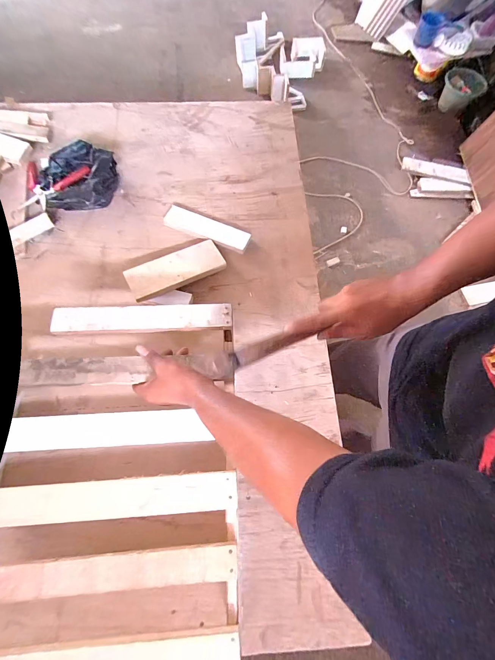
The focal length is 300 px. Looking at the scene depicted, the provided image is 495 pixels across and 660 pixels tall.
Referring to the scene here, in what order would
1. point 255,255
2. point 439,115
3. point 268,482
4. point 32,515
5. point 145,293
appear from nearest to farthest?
point 268,482, point 32,515, point 145,293, point 255,255, point 439,115

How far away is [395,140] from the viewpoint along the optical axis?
1692 millimetres

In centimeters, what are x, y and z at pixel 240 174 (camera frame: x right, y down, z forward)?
(-1.7, -38.5, 74.4)

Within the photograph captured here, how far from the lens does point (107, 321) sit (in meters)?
0.51

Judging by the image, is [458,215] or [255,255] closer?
[255,255]

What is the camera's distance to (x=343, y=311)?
15.92 inches

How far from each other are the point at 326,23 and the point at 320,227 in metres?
1.54

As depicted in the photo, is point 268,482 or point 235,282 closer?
point 268,482

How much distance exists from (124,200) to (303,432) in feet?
2.17

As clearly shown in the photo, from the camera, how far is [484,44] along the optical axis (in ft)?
5.21

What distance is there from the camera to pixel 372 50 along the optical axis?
188.0 cm

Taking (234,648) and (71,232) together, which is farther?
(71,232)

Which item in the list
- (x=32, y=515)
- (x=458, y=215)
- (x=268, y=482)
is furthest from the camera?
(x=458, y=215)

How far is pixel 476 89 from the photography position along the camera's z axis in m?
1.61

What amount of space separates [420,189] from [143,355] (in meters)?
1.74

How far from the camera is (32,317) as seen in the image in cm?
60.8

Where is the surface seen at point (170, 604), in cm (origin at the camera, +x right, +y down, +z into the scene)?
(-11.7, 41.9, 45.7)

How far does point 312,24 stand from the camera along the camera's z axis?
196.7cm

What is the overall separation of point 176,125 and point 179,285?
48.8 cm

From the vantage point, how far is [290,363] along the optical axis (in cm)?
59.2

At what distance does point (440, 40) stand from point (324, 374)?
2.10 meters

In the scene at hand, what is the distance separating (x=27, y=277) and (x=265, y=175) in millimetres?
587

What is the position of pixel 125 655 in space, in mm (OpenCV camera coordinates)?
(-147, 393, 361)
